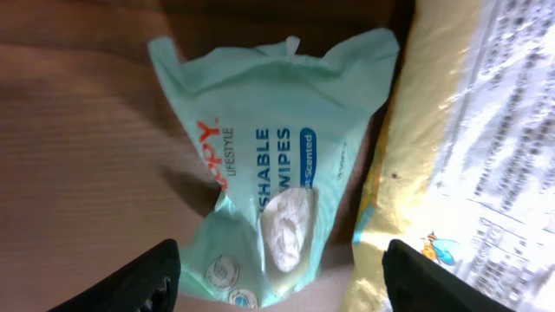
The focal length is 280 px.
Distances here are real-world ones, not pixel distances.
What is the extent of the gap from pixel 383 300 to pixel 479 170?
6.8cm

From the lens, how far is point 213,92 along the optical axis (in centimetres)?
7.7

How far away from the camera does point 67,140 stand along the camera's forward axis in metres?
0.112

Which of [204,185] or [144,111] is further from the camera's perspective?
[204,185]

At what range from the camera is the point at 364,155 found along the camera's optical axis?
0.126m

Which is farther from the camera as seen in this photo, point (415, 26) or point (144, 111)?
point (144, 111)

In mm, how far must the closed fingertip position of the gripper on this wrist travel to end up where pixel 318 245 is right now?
16

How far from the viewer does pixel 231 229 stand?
0.117m

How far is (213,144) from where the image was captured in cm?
8.0

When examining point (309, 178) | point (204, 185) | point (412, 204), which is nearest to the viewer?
point (309, 178)

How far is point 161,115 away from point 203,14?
1.62 inches

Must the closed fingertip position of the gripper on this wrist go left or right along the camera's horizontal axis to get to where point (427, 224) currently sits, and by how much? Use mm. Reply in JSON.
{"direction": "right", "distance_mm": 57}

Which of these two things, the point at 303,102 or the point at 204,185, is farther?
the point at 204,185

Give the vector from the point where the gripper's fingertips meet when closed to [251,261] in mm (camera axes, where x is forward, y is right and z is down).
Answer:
(12, -10, 6)

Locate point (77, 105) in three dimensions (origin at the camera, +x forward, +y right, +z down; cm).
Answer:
(10.4, -7.5, -1.9)

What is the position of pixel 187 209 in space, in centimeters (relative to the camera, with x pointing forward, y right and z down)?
(13.5, -4.4, 2.5)

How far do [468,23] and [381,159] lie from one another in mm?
52

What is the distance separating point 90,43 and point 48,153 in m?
0.052

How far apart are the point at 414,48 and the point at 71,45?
0.112 meters

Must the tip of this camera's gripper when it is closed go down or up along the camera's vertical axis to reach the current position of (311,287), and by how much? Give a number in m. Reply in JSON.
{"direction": "down", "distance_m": 0.049}

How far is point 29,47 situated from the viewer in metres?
0.093

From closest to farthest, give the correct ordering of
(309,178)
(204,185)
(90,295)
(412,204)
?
(90,295) < (309,178) < (412,204) < (204,185)

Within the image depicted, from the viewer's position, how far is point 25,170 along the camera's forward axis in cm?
11.7

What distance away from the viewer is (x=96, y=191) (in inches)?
4.93

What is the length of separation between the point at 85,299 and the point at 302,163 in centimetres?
6.1

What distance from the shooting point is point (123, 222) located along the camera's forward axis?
136 mm

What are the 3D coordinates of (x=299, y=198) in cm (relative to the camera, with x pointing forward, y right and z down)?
(8.7, 0.6, 1.3)
